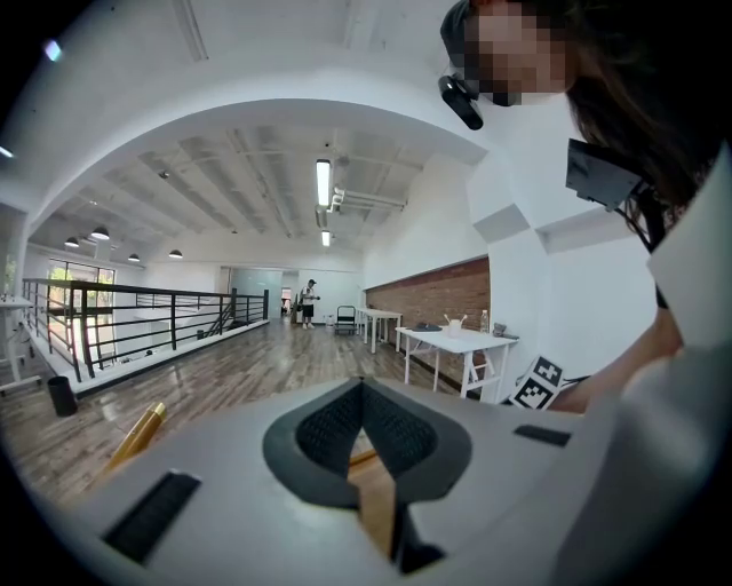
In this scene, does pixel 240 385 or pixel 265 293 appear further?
pixel 265 293

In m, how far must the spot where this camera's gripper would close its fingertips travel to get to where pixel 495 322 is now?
1.44

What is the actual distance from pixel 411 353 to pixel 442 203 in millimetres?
1787

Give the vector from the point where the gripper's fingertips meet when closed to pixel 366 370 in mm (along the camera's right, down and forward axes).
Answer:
(41, 1041, 2206)

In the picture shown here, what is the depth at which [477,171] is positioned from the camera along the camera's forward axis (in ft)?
3.49

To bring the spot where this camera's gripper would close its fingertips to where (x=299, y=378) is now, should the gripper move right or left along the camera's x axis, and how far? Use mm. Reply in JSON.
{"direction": "left", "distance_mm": 792}

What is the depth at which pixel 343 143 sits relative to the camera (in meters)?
2.15

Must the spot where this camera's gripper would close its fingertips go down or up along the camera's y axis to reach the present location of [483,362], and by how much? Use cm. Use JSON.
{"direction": "down", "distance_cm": 58.0}

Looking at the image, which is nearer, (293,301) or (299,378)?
(299,378)

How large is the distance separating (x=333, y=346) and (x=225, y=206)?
5052mm

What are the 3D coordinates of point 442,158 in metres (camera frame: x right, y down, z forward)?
(1.027, -1.752, 1.795)

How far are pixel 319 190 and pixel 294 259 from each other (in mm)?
3471

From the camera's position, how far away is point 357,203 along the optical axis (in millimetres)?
3060

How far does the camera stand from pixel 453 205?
65.82 inches

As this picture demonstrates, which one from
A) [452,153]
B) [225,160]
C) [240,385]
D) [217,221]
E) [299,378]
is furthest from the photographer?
[217,221]

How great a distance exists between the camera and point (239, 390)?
1.41 meters

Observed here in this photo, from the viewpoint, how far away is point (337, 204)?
295.6 cm

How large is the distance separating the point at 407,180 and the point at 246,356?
4054mm

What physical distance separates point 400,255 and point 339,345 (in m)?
2.27

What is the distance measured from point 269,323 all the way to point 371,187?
217.17 inches

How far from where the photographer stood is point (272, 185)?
314.2 cm

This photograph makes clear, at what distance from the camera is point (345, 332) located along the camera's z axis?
520.2 cm

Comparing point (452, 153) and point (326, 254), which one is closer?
point (452, 153)

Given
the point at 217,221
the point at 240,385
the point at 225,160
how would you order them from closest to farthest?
the point at 240,385, the point at 225,160, the point at 217,221

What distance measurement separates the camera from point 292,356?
8.823 ft

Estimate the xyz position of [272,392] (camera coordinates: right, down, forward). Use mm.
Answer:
(-932, 1025, 1522)

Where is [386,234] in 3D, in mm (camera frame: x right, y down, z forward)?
(553, -1424, 4019)
